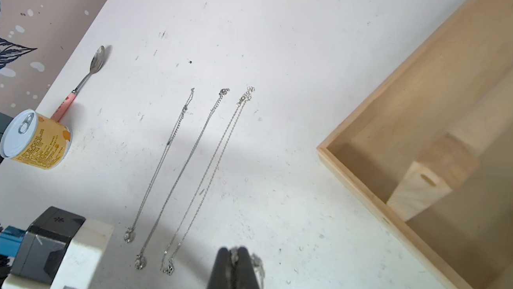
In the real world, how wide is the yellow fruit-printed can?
~98 mm.
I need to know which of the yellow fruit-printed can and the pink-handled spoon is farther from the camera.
The pink-handled spoon.
